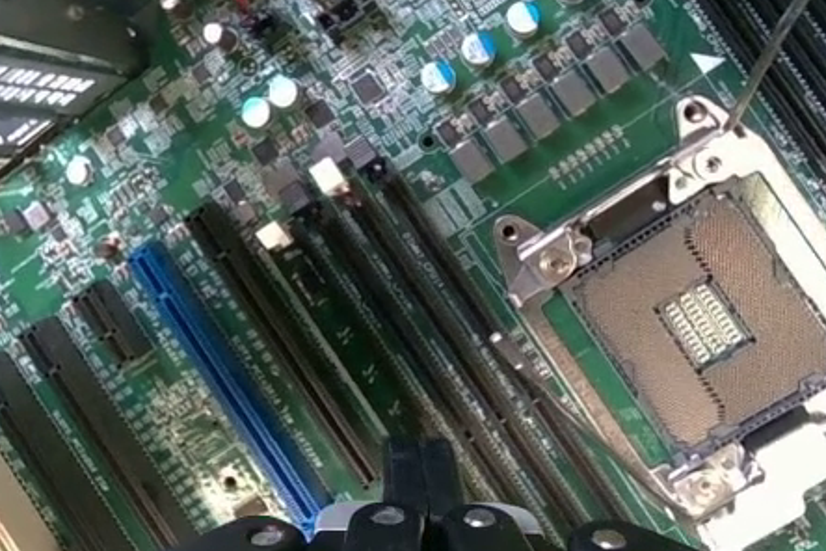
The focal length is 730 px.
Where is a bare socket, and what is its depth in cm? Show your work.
Location: (713, 322)
Opposite edges: (620, 184), (817, 486)
Span in the image = √((817 - 620)² + (486 - 184)²) = 361 px
True span ≈ 8.8 cm
Distance from the camera = focal length × true span / span in the image = 730 × 8.8 / 361 = 17.8 cm
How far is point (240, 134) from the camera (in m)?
0.21
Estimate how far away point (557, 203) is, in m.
0.20
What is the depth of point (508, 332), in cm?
19.9
